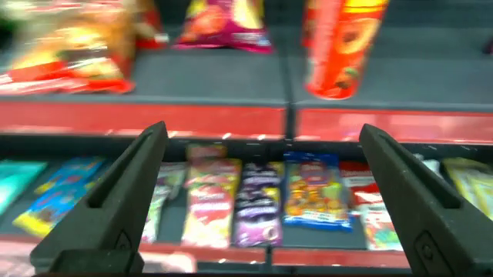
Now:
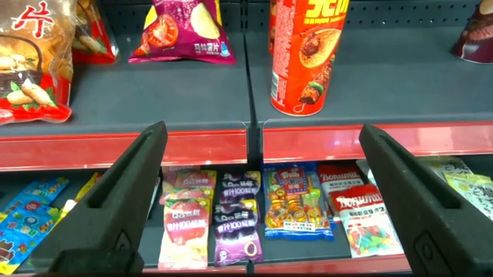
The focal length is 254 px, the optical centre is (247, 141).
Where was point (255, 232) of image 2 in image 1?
[275, 218]
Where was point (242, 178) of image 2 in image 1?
[264, 168]
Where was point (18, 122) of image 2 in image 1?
[90, 91]
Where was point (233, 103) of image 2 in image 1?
[271, 86]
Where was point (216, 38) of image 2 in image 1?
[258, 28]
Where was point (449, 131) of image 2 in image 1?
[476, 121]
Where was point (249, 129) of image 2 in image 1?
[284, 109]
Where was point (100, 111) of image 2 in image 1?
[154, 86]
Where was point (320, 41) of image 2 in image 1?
[358, 29]
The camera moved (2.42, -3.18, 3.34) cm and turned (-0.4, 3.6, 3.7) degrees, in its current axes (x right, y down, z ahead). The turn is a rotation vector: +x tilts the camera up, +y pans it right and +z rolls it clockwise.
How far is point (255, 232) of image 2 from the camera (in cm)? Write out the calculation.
Same point in image 1: (275, 218)
Lens distortion: small
Corrected for the turn = (275, 218) rotated by (0.4, -3.6, -3.7) degrees = (264, 214)
Disparity in y = 214 - 232 = -18 px
Pixels from centre = 214 - 141 = 73 px
Depth = (focal length × move down - pixels from centre × move ahead) / disparity = (254 × (-3.18) - 73 × 3.34) / (-18) = (-807.72 - 243.82) / (-18) = -1051.54 / (-18) = 58.4 cm
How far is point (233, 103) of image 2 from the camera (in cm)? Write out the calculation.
Same point in image 1: (271, 86)
Lens distortion: small
Corrected for the turn = (271, 86) rotated by (0.4, -3.6, -3.7) degrees = (251, 83)
Disparity in y = 83 - 103 = -20 px
Pixels from centre = 83 - 141 = -58 px
Depth = (focal length × move down - pixels from centre × move ahead) / disparity = (254 × (-3.18) - (-58) × 3.34) / (-20) = (-807.72 - (-193.72)) / (-20) = -614 / (-20) = 30.7 cm
